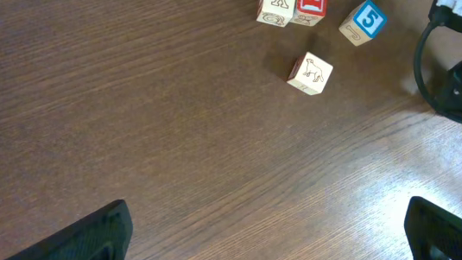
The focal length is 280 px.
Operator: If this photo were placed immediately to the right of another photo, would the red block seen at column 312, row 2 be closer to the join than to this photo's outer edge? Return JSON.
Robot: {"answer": "no"}
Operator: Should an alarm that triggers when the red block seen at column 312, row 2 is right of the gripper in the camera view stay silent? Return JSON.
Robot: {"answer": "no"}
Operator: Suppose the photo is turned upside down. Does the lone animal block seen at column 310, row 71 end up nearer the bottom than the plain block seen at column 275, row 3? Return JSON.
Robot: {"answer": "no"}
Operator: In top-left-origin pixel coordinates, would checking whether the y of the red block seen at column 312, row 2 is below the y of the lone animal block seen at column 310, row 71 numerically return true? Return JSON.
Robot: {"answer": "yes"}
